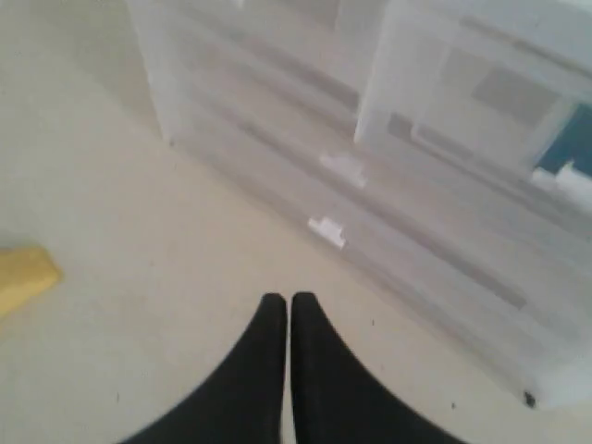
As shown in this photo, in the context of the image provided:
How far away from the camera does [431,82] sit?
8.08 inches

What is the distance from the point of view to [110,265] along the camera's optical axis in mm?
336

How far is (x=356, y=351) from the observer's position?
308 mm

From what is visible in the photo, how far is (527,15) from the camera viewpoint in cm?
14.4

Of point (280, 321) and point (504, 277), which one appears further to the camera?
point (504, 277)

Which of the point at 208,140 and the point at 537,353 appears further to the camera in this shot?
the point at 208,140

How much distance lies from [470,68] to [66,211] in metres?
0.312

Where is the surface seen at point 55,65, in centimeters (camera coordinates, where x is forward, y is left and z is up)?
(46.6, 24.1, 13.9)

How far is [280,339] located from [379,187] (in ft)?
0.640

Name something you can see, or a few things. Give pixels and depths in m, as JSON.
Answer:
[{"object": "bottle", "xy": [573, 149], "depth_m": 0.187}, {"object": "yellow sponge", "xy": [23, 276], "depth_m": 0.313}]

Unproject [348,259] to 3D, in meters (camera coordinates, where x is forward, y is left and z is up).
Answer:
(0.348, -0.041, -0.043)

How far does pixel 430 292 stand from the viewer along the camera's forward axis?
0.322 meters

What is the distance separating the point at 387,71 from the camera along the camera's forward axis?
0.210 m

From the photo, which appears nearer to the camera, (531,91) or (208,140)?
(531,91)

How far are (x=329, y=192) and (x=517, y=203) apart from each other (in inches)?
4.87

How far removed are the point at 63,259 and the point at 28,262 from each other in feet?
0.074

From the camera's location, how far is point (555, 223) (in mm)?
212

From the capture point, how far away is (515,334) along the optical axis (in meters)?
0.288
